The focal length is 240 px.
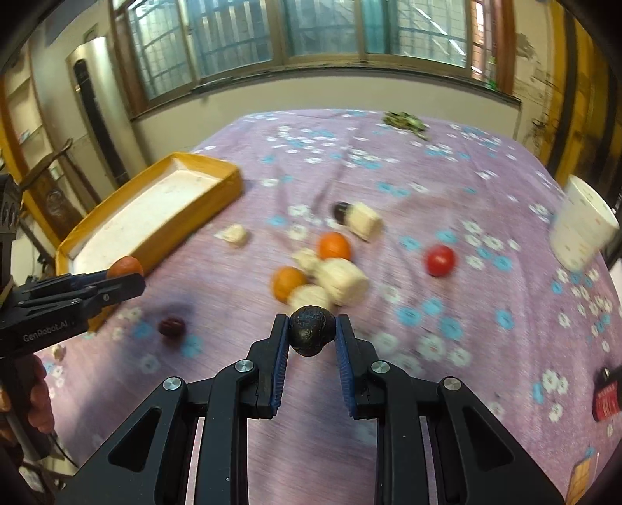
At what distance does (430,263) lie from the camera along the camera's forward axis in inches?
7.81

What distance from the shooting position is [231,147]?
1.532 feet

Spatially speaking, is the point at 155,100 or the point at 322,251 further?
the point at 155,100

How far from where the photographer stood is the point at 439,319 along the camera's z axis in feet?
0.582

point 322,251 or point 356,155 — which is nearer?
point 322,251

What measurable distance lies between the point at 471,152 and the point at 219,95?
142.9 centimetres

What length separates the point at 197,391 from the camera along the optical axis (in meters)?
0.065

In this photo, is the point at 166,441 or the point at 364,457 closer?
the point at 166,441

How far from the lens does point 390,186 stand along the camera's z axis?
0.307 meters

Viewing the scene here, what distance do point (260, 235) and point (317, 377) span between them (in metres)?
0.168

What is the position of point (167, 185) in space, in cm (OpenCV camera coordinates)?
(-27.2, -14.2, 38.5)

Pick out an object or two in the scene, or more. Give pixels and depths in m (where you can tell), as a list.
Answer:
- dark round fruit [312,330]: 0.105 m
- dark bottle [608,396]
- tray [218,187]: 0.291 m
- small dark red fruit [172,327]: 0.186 m

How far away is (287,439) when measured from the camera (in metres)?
0.130

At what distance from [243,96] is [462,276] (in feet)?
4.830

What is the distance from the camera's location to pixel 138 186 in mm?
367

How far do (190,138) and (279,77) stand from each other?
822mm

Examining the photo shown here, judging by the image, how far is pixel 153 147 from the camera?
153.2cm

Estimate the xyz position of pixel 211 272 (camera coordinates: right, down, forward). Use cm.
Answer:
(-10.4, 1.4, 24.0)
